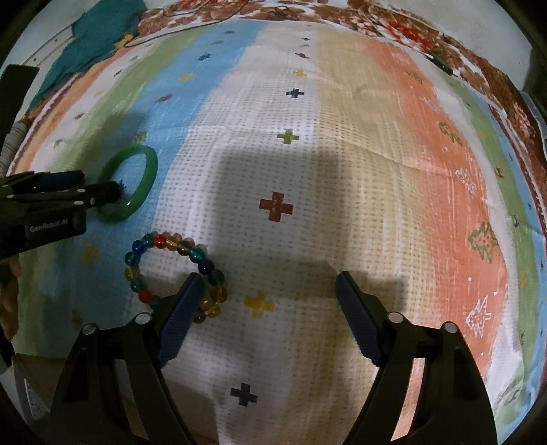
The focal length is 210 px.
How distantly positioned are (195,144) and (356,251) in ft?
0.458

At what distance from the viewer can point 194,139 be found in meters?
0.152

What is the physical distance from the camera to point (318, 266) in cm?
11.5

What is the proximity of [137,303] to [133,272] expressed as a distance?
0.82 inches

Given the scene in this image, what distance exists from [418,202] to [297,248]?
3.96 inches

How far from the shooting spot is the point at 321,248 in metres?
0.119

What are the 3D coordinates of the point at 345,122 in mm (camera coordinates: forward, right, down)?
(158, 62, -86)

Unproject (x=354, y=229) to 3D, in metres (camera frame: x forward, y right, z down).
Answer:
(0.122, 0.050, 0.004)

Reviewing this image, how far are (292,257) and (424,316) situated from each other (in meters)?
0.099

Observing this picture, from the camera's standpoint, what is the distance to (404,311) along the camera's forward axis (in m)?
0.104

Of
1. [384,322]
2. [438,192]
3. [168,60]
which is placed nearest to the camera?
[384,322]

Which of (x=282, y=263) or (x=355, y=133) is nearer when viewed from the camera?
(x=282, y=263)

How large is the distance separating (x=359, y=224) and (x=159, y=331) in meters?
0.120

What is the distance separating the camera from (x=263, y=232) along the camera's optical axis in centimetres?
12.2

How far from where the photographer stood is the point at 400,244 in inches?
4.67

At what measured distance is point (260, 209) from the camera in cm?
12.7

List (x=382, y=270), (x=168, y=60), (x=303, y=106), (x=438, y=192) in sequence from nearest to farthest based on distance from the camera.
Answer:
(x=382, y=270)
(x=438, y=192)
(x=303, y=106)
(x=168, y=60)

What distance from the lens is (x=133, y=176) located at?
143 millimetres

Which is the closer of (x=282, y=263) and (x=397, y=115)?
(x=282, y=263)

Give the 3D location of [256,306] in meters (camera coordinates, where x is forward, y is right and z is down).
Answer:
(0.107, -0.009, 0.045)

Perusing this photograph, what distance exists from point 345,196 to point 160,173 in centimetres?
13.5

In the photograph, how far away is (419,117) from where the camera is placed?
173 mm

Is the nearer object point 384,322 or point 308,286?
point 384,322
